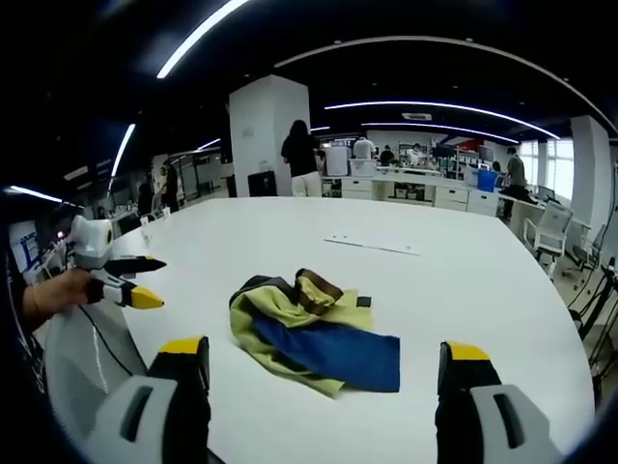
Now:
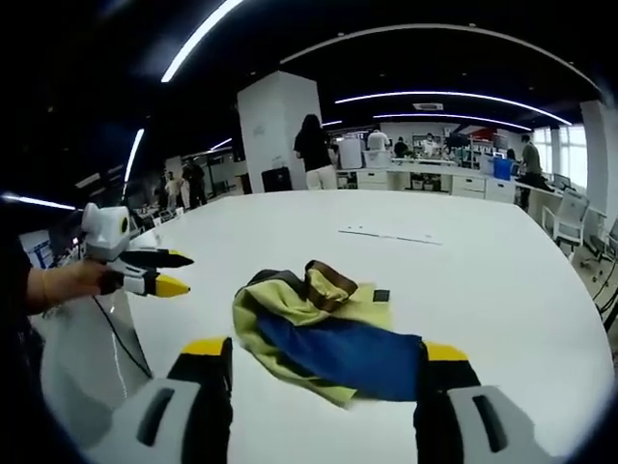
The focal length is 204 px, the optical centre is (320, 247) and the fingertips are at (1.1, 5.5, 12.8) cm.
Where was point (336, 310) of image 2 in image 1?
[324, 314]
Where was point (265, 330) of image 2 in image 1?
[261, 330]
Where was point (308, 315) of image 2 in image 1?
[299, 318]
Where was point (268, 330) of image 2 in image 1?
[265, 330]
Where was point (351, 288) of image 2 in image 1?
[337, 294]
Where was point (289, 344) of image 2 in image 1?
[283, 343]
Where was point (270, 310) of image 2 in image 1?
[265, 313]
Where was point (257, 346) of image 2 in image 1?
[253, 345]
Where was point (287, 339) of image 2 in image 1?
[281, 339]
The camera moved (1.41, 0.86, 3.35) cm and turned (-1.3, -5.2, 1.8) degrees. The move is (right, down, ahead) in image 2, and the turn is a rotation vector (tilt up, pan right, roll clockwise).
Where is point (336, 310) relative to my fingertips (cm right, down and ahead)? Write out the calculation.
Same point in image 1: (324, 314)
Lens distortion: small
Without the rotation = (324, 314) rotated by (1.3, 5.2, -1.8) degrees = (345, 309)
Parallax in x = 345 - 336 = 9 px, too small to triangulate
Depth: about 27.1 cm
Right of the camera: about 2.3 cm
Down from the camera: about 8.8 cm
Offset = (right, down, depth) - fingertips = (2.3, 8.8, 27.1) - (1.1, 5.5, 12.8) = (1.2, 3.3, 14.3) cm
If I closed now, would that point be between the fingertips? no
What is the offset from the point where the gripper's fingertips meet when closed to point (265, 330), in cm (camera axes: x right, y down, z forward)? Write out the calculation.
Same point in image 1: (261, 330)
Lens distortion: small
Without the rotation = (261, 330) rotated by (1.3, 5.2, -1.8) degrees = (283, 324)
Parallax in x = 283 - 265 = 18 px
Pixels from centre = 283 - 320 = -37 px
Depth = (focal length * move right - pixels from centre * move ahead) / parallax = (204 * 1.41 - (-37) * 3.35) / 18 = (287.64 - (-123.95)) / 18 = 411.59 / 18 = 22.9 cm
Right of the camera: about -6.7 cm
Down from the camera: about 10.2 cm
Offset = (right, down, depth) - fingertips = (-6.7, 10.2, 22.9) - (1.1, 5.5, 12.8) = (-7.8, 4.7, 10.1) cm
If I closed now, would that point be between the fingertips? no
